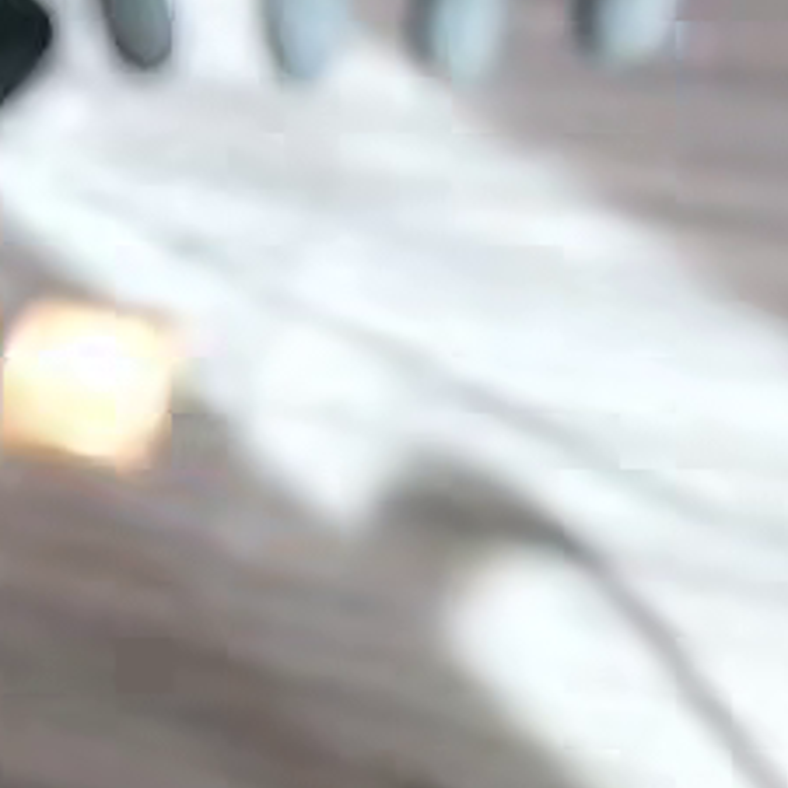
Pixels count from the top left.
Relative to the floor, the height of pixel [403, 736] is 0.0 cm.
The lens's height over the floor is 55.6 cm.
